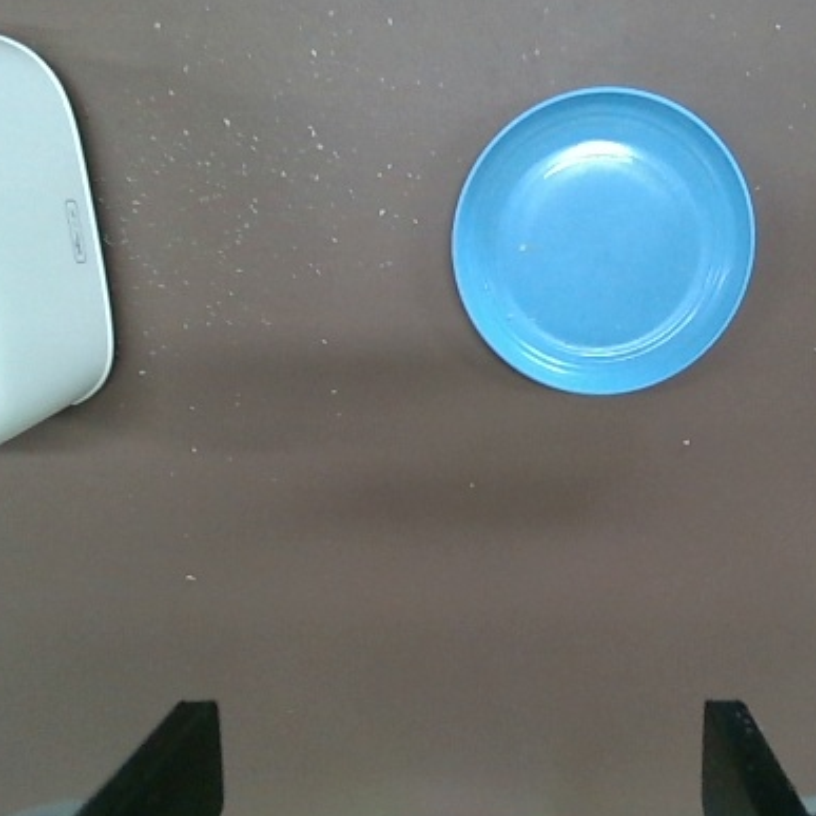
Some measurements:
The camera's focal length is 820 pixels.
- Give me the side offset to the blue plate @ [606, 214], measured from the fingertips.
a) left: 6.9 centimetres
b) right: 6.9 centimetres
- b) right: 6.9 centimetres
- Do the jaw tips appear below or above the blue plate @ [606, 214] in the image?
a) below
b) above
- a) below
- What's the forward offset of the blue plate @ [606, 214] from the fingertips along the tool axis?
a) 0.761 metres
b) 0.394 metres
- b) 0.394 metres
